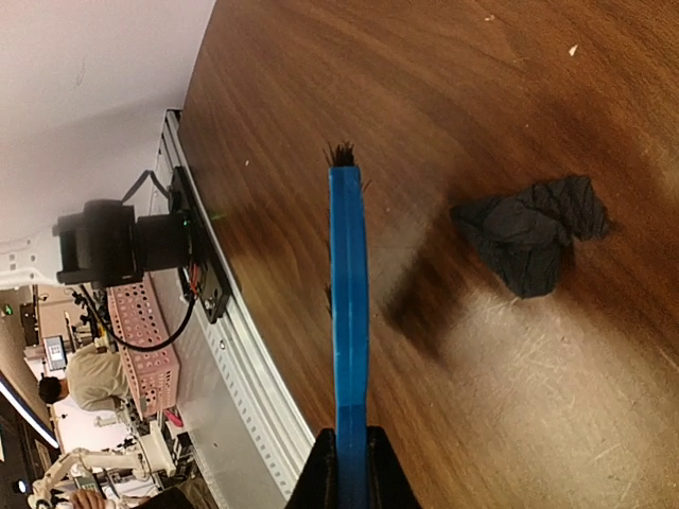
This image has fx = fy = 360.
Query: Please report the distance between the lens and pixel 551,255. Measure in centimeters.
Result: 11.4 cm
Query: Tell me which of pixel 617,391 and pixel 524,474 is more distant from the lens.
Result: Pixel 524,474
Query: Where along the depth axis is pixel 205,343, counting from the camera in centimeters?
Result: 41.3 cm
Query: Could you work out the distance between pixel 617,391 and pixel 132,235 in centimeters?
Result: 38.7 cm
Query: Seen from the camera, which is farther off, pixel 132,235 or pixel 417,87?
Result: Pixel 132,235
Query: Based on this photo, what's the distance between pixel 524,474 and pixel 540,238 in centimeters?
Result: 11.0 cm
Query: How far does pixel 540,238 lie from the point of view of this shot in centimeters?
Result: 11.3 cm
